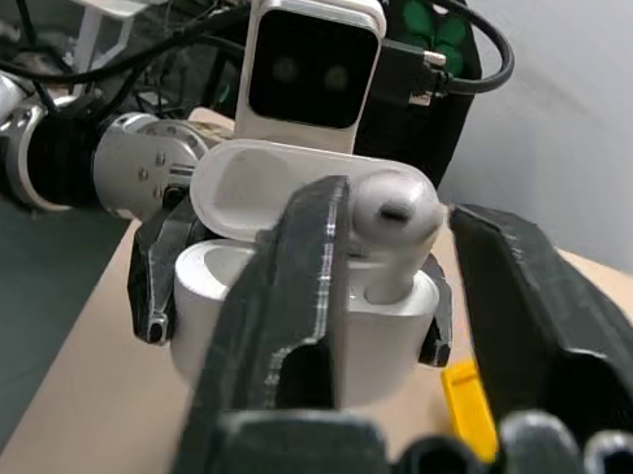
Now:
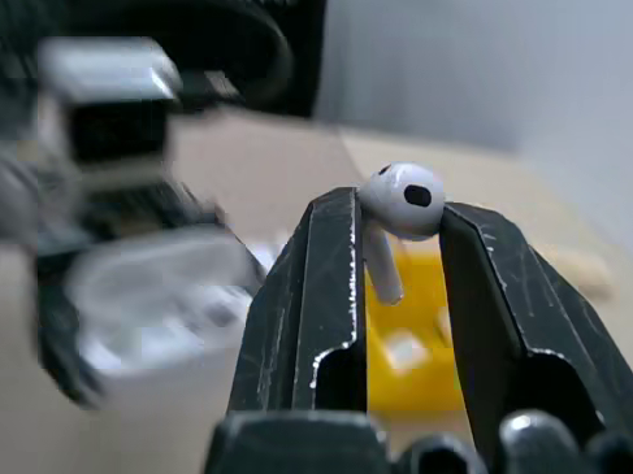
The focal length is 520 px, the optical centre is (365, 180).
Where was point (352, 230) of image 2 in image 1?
on the gripper
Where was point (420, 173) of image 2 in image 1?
moved
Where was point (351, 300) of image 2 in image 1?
on the gripper
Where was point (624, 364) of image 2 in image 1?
on the gripper
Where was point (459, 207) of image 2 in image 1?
on the gripper
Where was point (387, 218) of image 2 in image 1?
on the gripper
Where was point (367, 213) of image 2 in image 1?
on the gripper
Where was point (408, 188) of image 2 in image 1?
moved
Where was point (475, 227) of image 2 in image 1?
on the gripper
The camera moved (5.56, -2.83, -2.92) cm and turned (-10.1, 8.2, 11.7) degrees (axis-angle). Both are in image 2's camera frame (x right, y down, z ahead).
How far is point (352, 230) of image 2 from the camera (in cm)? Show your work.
Match in image 1: it moves with the camera, so can't triangulate
Estimated depth: about 7.7 cm
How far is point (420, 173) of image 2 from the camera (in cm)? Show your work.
Match in image 1: it moved, so can't triangulate
Estimated depth: about 9.4 cm
